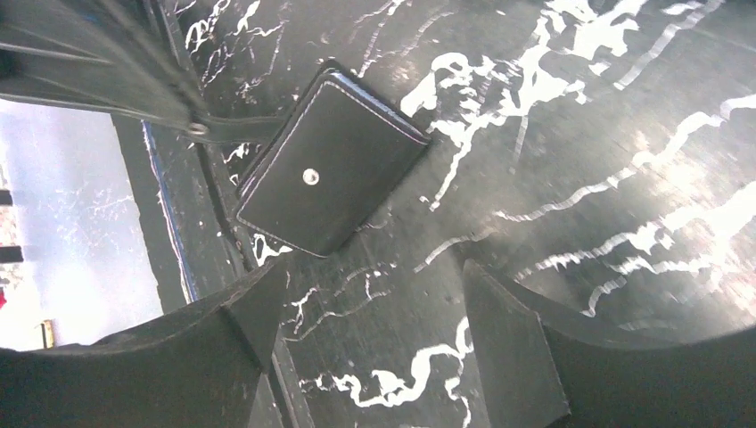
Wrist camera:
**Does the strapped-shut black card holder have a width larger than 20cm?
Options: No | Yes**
No

